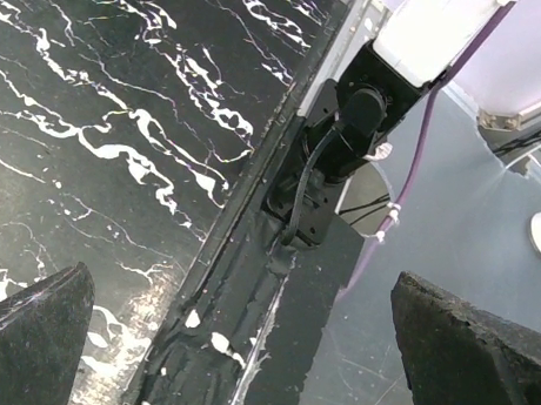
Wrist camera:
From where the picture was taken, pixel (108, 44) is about 44 cm away.
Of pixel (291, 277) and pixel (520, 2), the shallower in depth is pixel (291, 277).
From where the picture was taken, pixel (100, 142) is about 40 cm away.
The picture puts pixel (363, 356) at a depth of 47 cm.
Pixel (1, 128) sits 36 cm from the camera.
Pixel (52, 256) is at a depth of 35 cm.
